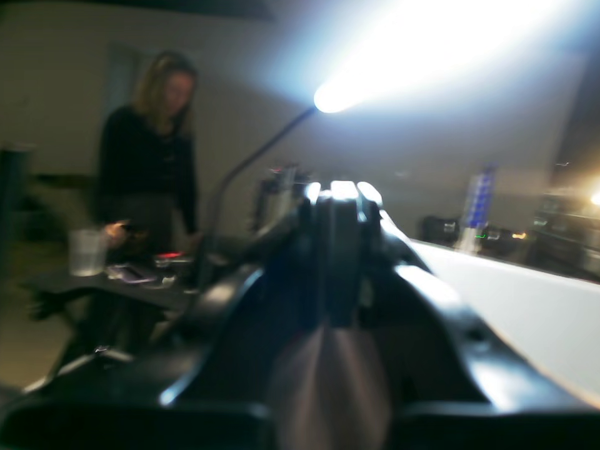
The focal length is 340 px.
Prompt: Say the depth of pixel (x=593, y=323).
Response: ~0.51 m

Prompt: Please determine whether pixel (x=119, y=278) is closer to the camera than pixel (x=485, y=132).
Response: yes

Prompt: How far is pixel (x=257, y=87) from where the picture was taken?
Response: ~2.39 m

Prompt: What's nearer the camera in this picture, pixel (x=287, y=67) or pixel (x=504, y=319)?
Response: pixel (x=504, y=319)

